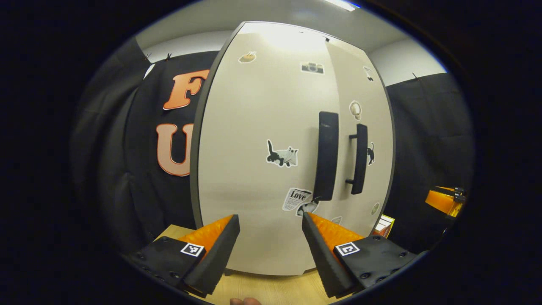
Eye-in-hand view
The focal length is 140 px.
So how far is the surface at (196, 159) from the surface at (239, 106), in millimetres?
Estimated: 126 mm.

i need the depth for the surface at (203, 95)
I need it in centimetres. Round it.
The camera is 21 cm from the surface at (203, 95).

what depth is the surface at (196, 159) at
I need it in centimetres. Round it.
It's about 21 cm away.

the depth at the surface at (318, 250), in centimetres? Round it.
That's 7 cm.

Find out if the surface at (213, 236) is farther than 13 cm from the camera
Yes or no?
no

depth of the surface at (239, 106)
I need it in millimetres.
Depth: 217 mm.

